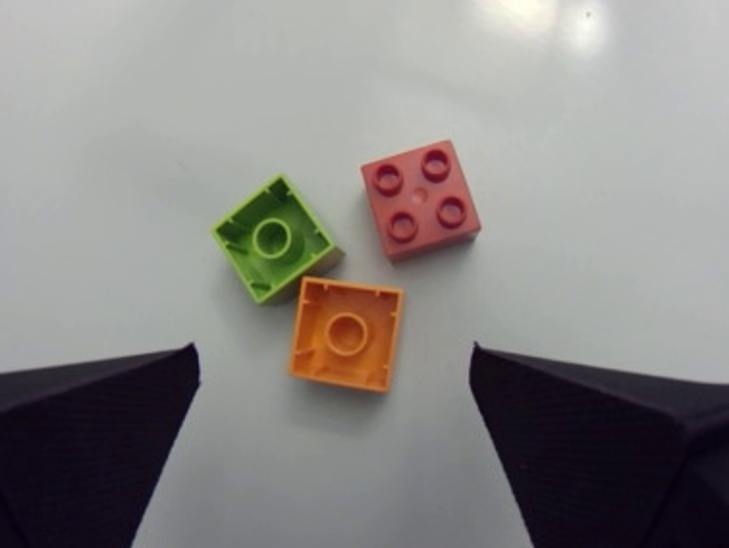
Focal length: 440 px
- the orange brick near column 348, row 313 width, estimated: 1.2 inches
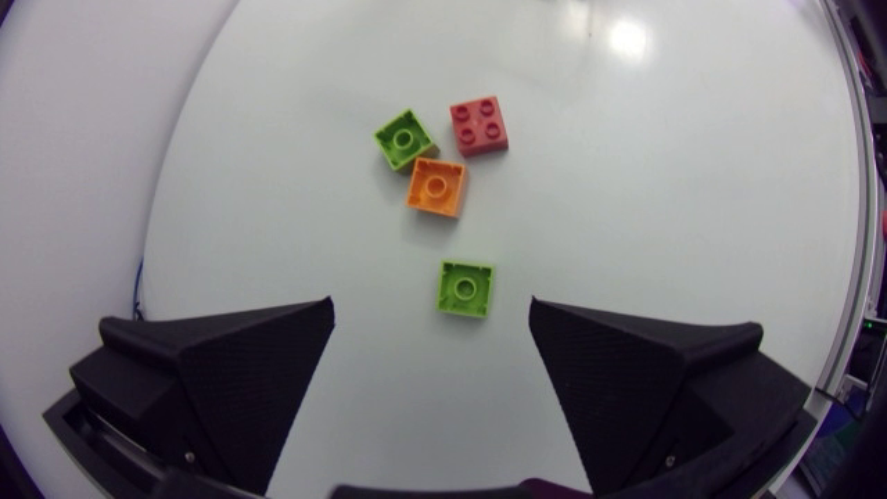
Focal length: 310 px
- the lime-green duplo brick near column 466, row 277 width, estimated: 1.3 inches
